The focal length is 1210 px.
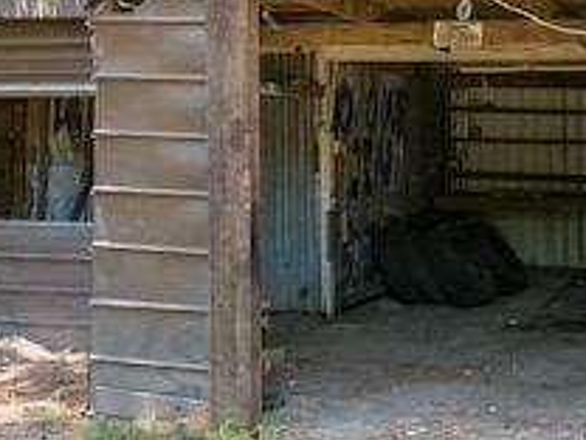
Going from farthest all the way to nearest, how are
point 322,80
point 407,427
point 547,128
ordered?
point 547,128 > point 322,80 > point 407,427

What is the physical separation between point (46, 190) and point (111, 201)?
347 centimetres

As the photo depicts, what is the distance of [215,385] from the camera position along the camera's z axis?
6.60 m

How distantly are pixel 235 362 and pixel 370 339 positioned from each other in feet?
10.0

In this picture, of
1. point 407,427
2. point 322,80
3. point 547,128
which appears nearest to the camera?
point 407,427

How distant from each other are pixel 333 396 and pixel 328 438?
103 cm

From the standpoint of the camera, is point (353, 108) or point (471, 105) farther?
point (471, 105)

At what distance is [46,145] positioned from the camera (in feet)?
35.1

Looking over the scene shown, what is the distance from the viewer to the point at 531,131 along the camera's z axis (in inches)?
537

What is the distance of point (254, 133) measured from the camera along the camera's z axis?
6516 mm

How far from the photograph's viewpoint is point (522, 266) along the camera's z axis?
1295 centimetres

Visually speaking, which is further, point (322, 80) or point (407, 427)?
point (322, 80)

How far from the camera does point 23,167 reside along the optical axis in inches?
466

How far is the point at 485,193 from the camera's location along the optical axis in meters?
13.6

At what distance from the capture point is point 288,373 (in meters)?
8.12

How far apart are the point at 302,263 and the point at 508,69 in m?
3.56

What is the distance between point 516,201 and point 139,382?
7070 mm

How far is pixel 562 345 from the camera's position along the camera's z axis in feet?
30.0

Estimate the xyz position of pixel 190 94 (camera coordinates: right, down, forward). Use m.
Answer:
(-0.57, -0.70, 6.79)

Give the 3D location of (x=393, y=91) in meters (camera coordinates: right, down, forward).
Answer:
(1.01, -1.29, 12.09)

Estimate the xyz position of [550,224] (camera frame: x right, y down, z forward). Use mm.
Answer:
(2949, 50, 13672)

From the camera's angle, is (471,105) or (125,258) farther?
(471,105)

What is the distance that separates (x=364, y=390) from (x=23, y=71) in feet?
11.2
